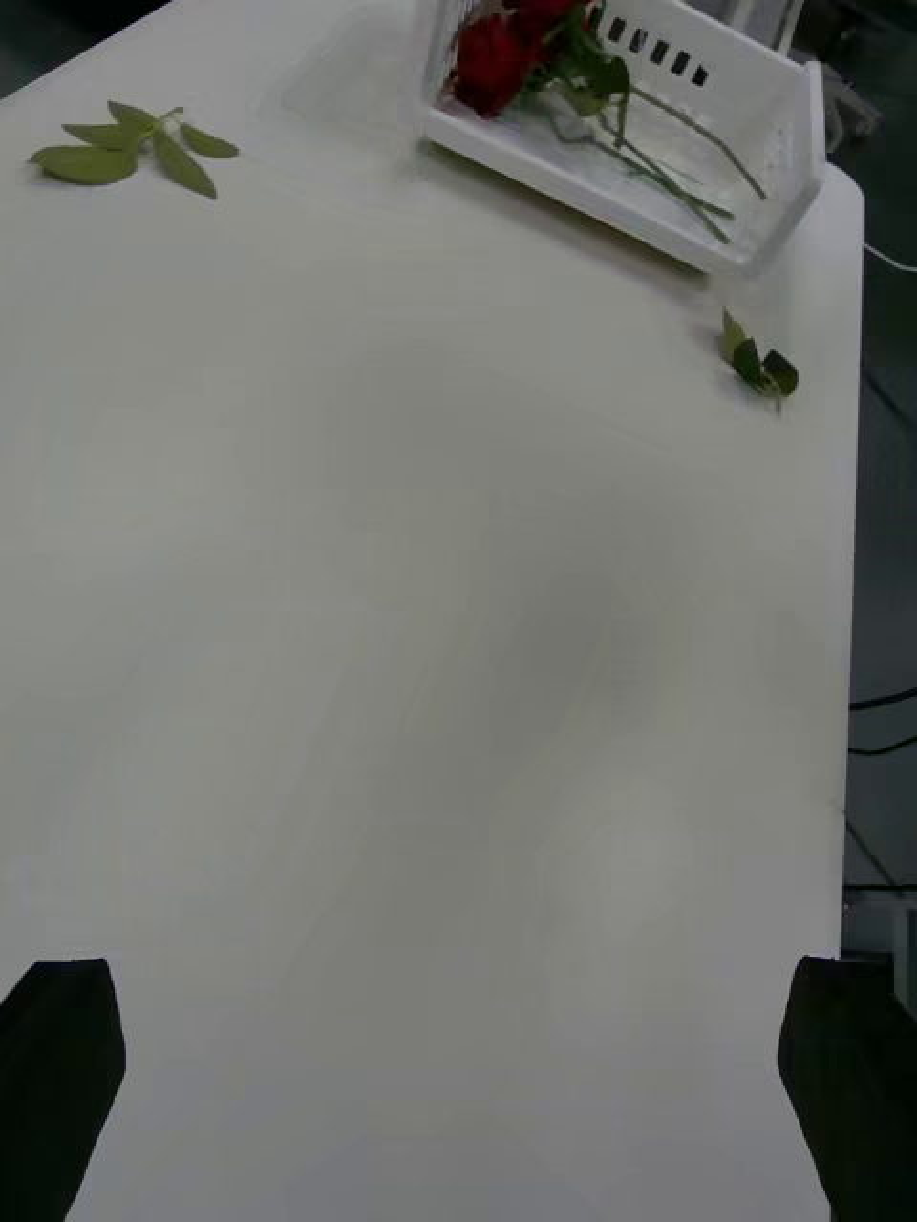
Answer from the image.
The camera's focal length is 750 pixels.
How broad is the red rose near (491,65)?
0.066 m.

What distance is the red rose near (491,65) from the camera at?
0.680 m.

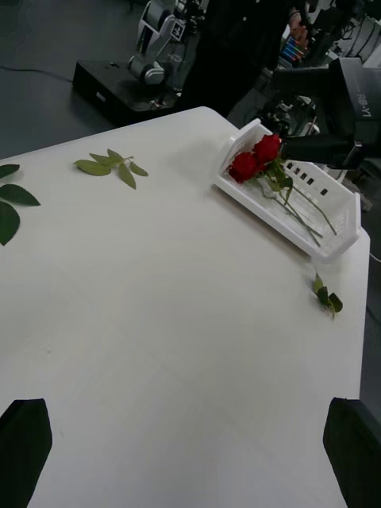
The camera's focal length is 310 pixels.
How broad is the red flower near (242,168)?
0.077 m.

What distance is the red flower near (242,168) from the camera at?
0.788 m.

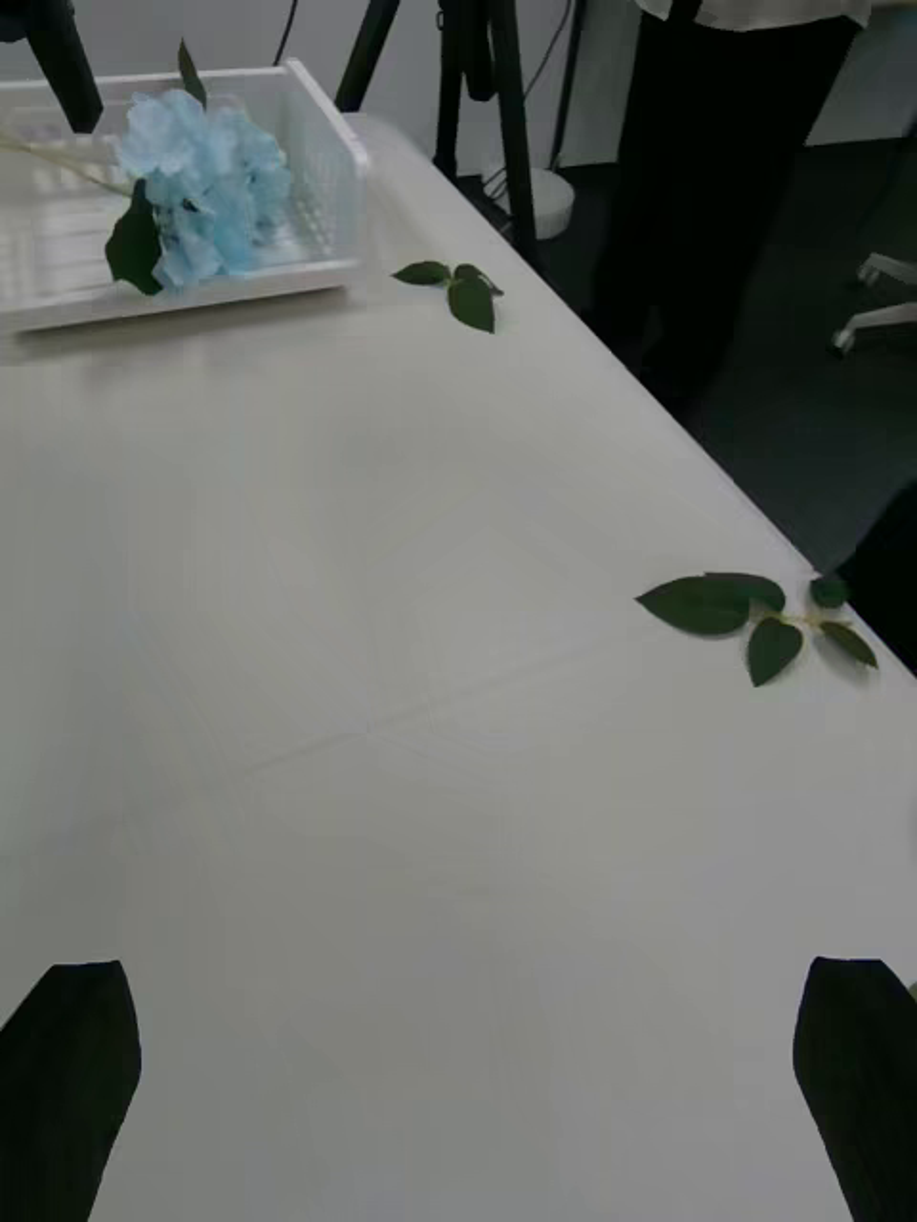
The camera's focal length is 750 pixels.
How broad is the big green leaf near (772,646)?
0.026 m.

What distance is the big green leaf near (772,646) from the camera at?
0.503 m.

